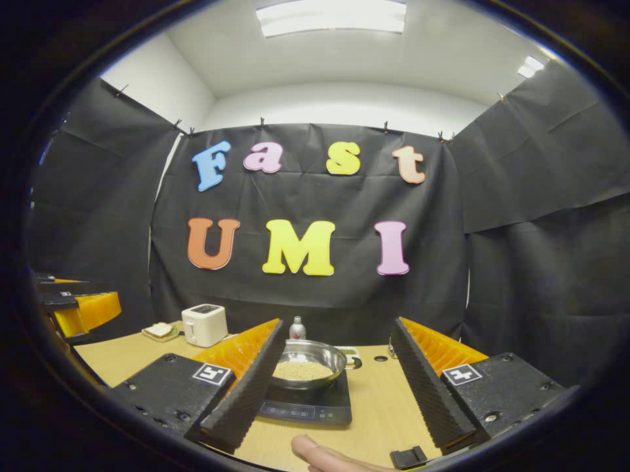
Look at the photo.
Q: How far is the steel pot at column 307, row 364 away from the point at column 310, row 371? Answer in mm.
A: 41
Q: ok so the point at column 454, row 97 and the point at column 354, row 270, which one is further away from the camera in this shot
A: point at column 454, row 97
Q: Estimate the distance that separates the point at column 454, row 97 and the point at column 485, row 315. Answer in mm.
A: 2427
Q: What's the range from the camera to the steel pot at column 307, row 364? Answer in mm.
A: 548
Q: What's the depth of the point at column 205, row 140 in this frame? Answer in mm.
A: 1238
